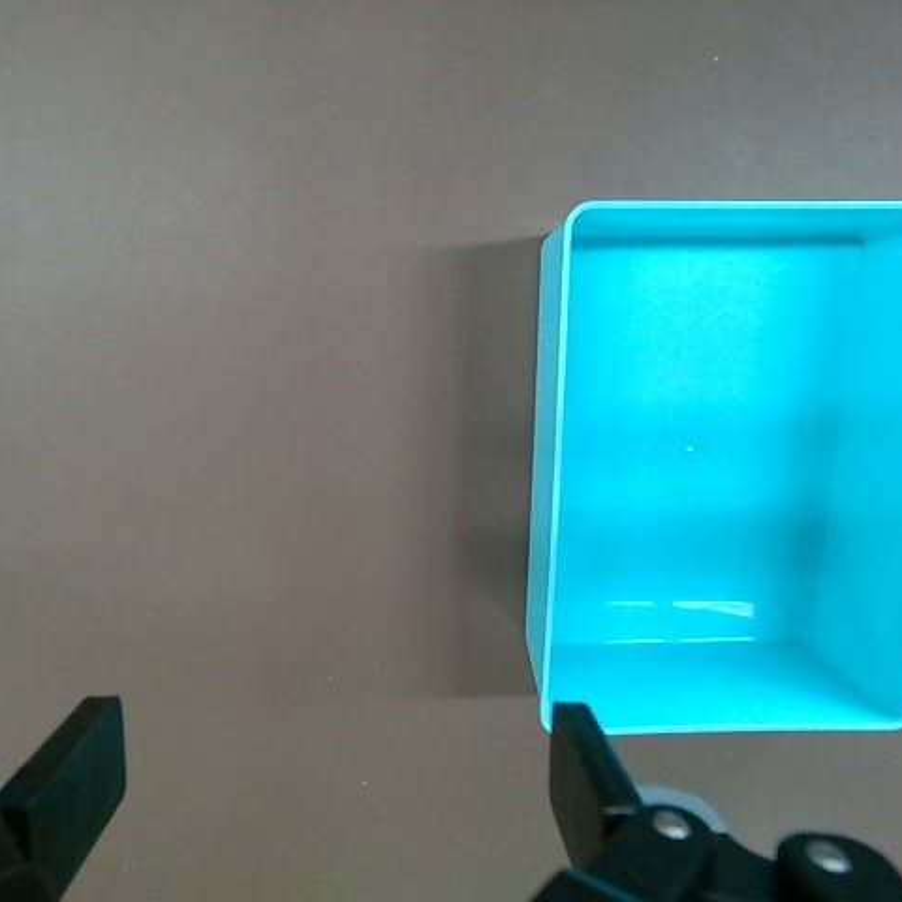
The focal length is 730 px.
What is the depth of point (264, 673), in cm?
55.6
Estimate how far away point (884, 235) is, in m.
0.47
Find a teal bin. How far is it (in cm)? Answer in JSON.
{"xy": [760, 367], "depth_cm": 50.6}
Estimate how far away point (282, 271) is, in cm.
49.0
